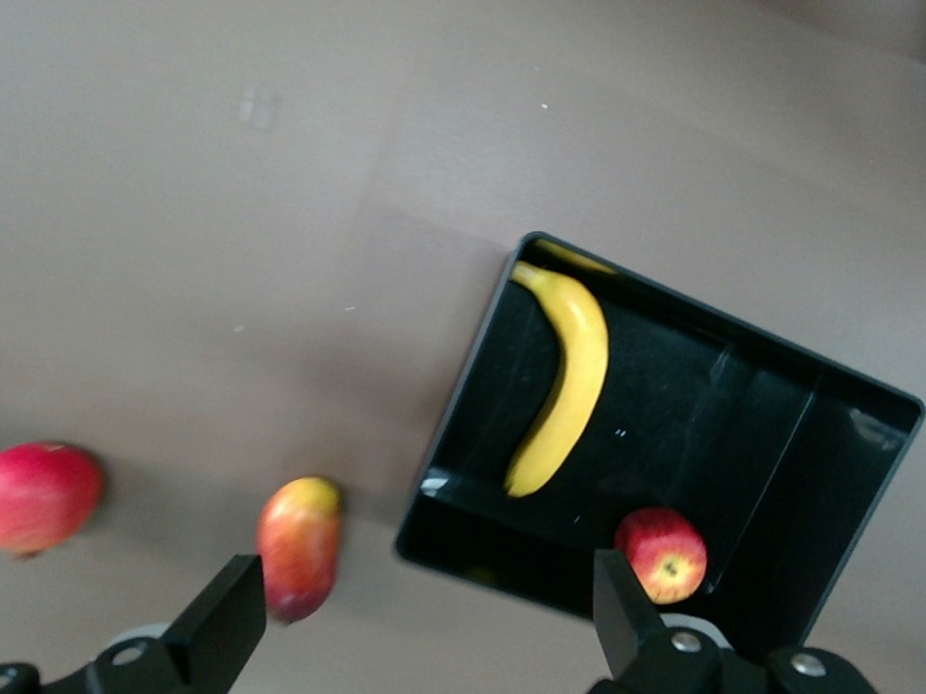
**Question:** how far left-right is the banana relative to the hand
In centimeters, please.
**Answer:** Right 8.9 centimeters

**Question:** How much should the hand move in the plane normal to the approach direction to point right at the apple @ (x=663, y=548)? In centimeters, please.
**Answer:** Right 16.4 centimeters and down 11.6 centimeters

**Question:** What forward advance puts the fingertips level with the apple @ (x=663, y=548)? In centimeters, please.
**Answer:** 26.7 centimeters

